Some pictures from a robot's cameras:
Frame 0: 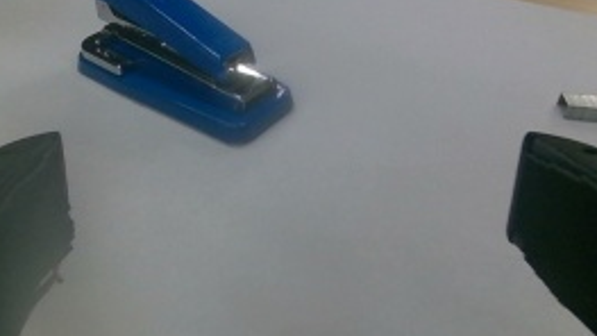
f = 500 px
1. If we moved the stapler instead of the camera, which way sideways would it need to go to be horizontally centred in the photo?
right
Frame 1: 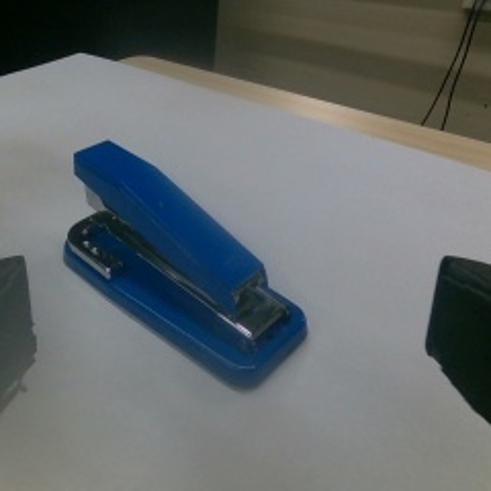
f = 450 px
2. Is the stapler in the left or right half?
left
